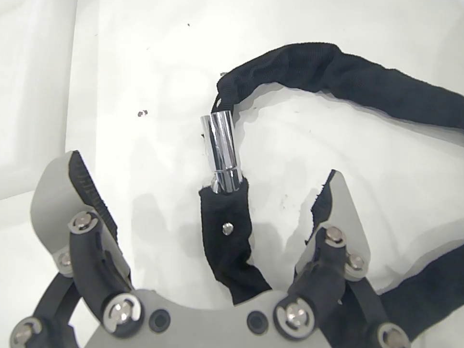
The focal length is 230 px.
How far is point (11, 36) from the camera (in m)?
0.240
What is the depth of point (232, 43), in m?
0.204
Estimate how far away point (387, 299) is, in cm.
10.8
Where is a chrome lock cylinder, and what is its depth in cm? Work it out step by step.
Position in the image: (224, 152)
Opposite edges: (216, 112), (228, 192)
Size in pixels = √((228 - 216)² + (192 - 112)²) = 81 px
Physical size ≈ 4.7 cm
Depth = focal length · physical size / size in pixels = 230 · 4.7 / 81 = 13.3 cm
